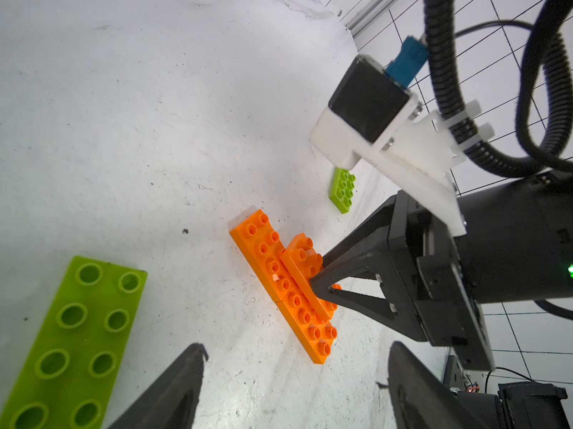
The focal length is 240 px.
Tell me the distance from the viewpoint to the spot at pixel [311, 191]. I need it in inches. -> Roughly 10.8 inches.
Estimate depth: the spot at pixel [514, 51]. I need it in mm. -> Roughly 489 millimeters.
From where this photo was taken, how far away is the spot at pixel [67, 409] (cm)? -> Roughly 9.0 centimeters.
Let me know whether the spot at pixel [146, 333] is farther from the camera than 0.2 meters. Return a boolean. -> False
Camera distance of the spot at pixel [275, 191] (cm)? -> Roughly 23.1 centimeters.
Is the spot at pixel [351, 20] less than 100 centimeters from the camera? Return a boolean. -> True
